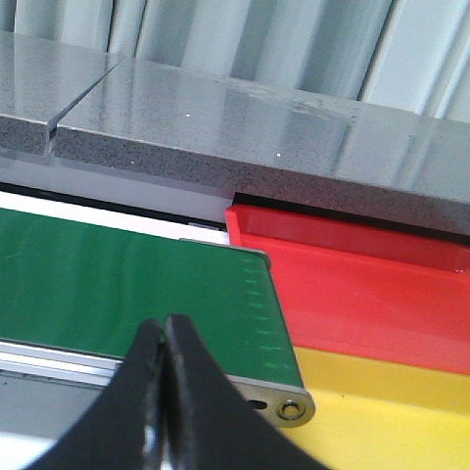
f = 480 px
fingertip approach offset of the red tray seen at 359,284 = 0.352 m
the yellow tray seen at 384,412 offset from the jaw tips along pointing direction = 0.177 m
EE vertical move in image to aim at the yellow tray seen at 384,412 = down
left or right from the jaws to the red tray seen at 359,284 = right
the yellow tray seen at 384,412 L/R of the jaws = right
